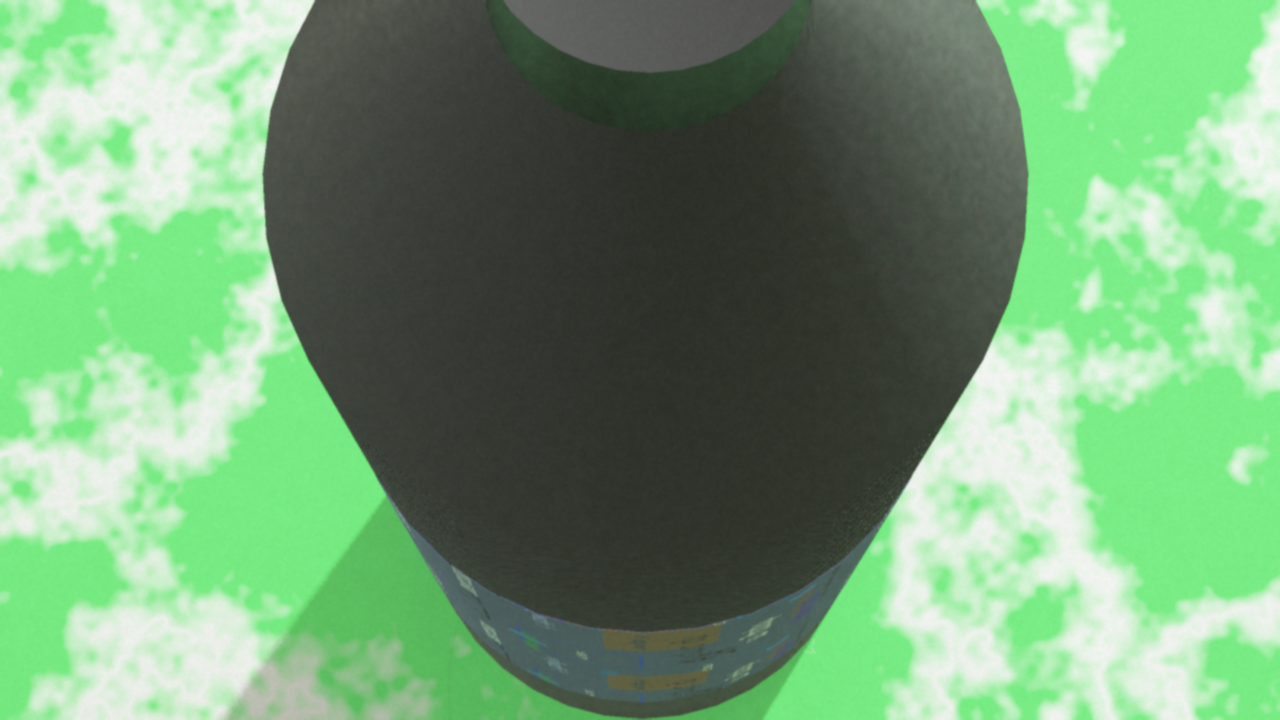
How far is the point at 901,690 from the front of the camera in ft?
1.666

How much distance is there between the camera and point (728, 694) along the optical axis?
49.1 cm

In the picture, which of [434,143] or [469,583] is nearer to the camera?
[434,143]

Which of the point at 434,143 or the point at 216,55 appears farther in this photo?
the point at 216,55

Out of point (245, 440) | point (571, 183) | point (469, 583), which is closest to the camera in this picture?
point (571, 183)

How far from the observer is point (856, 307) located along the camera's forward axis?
0.854 ft

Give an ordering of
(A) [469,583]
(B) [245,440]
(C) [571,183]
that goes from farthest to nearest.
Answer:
(B) [245,440]
(A) [469,583]
(C) [571,183]

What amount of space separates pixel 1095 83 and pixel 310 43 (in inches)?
11.24

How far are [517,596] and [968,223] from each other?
0.331 ft

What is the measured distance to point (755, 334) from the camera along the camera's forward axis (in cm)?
25.4

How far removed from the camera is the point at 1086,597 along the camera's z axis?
0.512 meters

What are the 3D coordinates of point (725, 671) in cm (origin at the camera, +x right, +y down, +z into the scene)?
(1.5, 5.4, 43.4)

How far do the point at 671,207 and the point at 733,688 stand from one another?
25.6 cm

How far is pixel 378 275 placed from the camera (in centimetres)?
26.5

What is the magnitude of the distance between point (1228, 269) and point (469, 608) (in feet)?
0.652

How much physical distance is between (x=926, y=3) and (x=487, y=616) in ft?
0.533

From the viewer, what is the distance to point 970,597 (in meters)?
0.512

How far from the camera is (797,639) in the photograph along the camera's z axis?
45.5cm

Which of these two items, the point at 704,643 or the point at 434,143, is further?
the point at 704,643

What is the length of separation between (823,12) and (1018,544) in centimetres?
29.0

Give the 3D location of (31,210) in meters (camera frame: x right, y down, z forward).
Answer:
(-0.128, -0.031, 0.529)

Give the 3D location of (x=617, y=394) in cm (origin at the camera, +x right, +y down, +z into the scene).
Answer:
(-0.2, 0.4, 25.9)

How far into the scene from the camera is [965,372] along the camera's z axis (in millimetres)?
282
